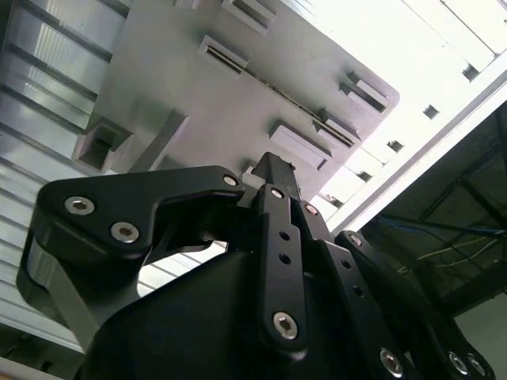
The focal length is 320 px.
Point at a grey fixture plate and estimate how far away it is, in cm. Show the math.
Location: (157, 75)
Opposite edges: (108, 73), (388, 113)
Span in the image = sqrt((388 - 108)^2 + (113 - 73)^2) = 283 px
Physical span: about 22.9 cm
Depth = focal length * physical span / span in the image = 320 * 22.9 / 283 = 25.9 cm
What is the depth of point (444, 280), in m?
1.484
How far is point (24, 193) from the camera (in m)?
0.336
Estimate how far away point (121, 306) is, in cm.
6.9
